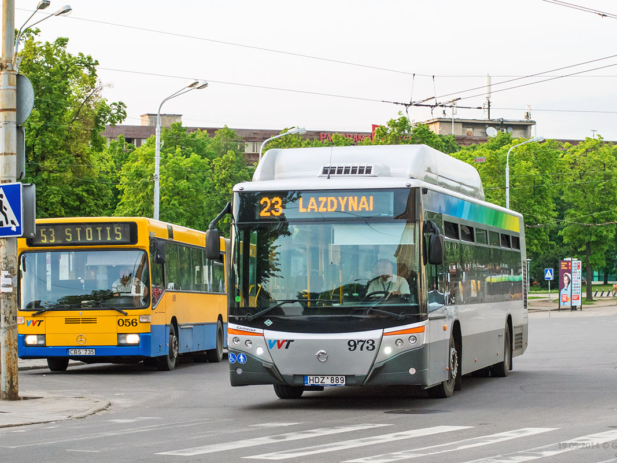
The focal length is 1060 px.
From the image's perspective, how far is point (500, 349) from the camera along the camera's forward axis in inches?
711

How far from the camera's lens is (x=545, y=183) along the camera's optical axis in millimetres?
67024

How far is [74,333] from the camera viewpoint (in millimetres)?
19377

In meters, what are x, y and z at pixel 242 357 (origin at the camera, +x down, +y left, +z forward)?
(1.57, 0.83, 13.24)

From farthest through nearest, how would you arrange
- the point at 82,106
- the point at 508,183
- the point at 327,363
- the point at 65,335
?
the point at 508,183, the point at 82,106, the point at 65,335, the point at 327,363

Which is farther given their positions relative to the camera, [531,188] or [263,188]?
[531,188]

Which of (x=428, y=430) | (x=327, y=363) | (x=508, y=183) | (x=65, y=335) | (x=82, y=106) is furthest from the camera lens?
(x=508, y=183)

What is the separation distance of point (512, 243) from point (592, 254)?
54936mm

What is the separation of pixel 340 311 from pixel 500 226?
646 cm

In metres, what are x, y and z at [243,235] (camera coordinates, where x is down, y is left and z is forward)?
(0.05, 0.82, 13.38)

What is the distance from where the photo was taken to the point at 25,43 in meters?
45.0

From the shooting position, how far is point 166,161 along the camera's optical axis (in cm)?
6416

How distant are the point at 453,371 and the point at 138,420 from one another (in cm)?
458

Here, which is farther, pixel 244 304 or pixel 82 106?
pixel 82 106

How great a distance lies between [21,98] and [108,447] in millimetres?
6562

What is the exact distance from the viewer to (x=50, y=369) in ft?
70.1

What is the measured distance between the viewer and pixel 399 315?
12793mm

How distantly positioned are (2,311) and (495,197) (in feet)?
173

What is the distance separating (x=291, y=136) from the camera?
72.1 meters

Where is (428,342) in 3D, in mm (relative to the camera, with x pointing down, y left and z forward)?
(1364, -1474, 12992)

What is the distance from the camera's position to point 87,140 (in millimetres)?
46110

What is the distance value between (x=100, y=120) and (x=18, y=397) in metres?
33.8
